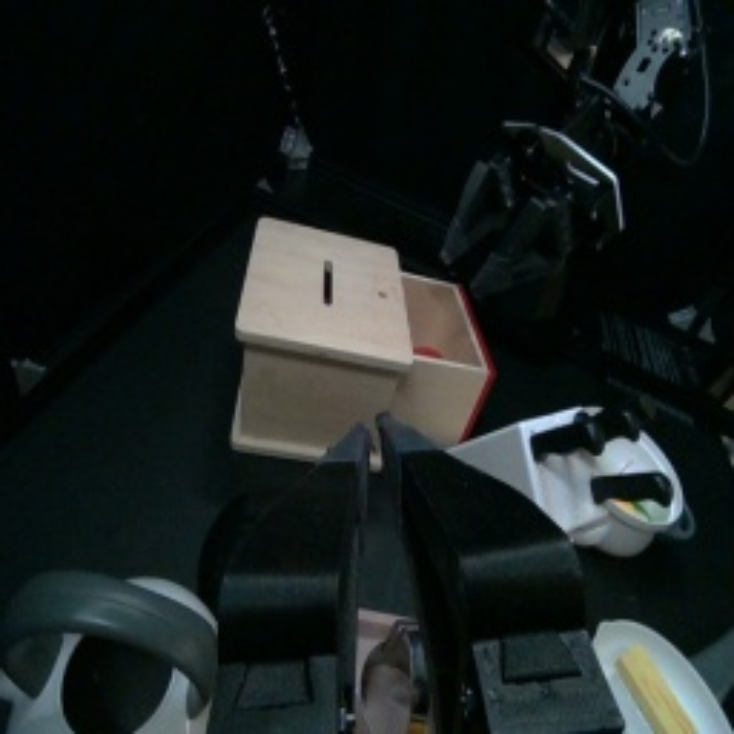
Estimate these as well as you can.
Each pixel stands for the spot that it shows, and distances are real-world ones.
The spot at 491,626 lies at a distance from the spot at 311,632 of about 28 mm.
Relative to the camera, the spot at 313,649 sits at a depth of 70 mm.
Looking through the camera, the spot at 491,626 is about 71 mm away.
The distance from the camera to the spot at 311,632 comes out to 69 mm.
